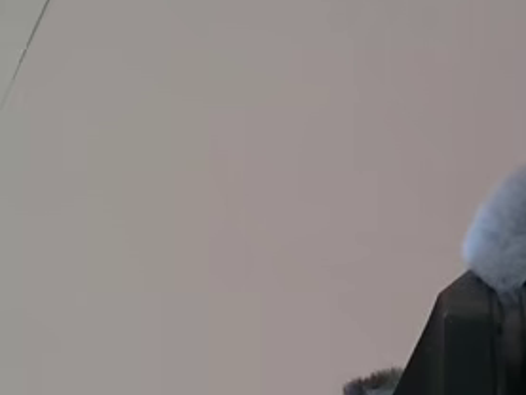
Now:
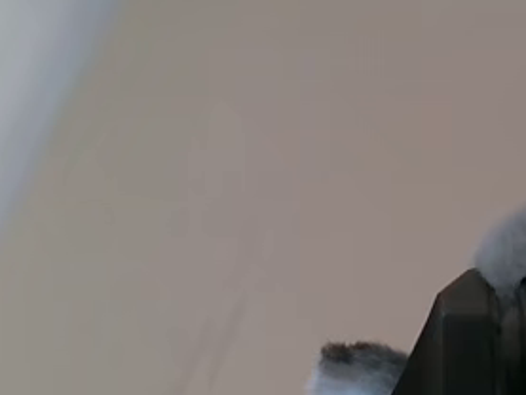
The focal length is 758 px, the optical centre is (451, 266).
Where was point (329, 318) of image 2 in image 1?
out of view
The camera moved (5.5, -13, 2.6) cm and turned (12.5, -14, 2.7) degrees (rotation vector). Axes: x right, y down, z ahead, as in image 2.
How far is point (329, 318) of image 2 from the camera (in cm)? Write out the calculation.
In image 1: out of view, so can't triangulate
Depth by eye ≈ 35.5 cm
